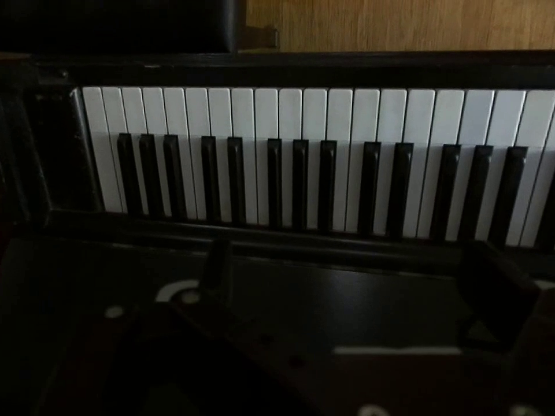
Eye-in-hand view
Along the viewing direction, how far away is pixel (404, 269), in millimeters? 424
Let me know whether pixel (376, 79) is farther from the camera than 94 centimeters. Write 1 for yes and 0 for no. 0
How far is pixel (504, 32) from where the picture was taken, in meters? 0.974
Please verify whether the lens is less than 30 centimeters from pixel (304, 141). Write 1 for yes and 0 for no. 0
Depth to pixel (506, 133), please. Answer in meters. 0.375
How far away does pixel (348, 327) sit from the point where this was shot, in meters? 0.396
